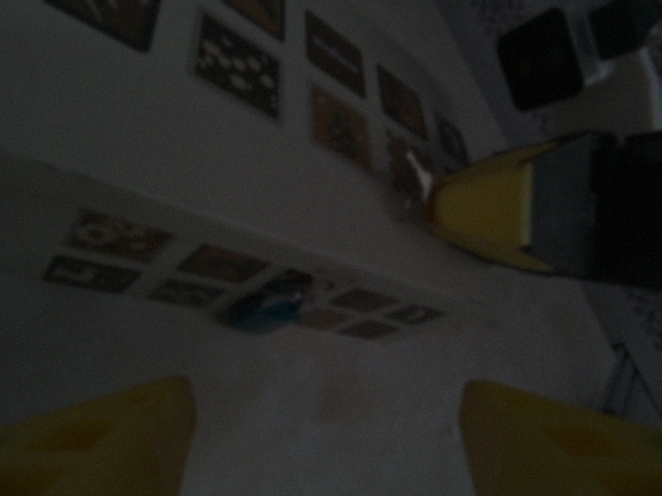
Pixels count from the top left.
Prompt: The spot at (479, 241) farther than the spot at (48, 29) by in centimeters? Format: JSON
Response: {"value_cm": 6.7}

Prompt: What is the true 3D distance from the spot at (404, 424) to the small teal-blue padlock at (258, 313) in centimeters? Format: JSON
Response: {"value_cm": 13.7}

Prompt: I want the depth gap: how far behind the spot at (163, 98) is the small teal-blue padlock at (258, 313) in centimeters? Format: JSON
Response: {"value_cm": 5.7}

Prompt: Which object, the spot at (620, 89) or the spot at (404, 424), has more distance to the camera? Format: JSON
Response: {"value": "spot at (404, 424)"}

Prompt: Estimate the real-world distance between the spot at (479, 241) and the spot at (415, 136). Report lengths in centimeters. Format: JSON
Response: {"value_cm": 8.2}

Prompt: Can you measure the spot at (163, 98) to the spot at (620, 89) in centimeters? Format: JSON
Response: {"value_cm": 19.4}

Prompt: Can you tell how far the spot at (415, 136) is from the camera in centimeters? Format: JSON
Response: {"value_cm": 22.5}

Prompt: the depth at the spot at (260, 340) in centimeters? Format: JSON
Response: {"value_cm": 20.9}

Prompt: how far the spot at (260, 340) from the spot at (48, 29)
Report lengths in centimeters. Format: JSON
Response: {"value_cm": 15.2}

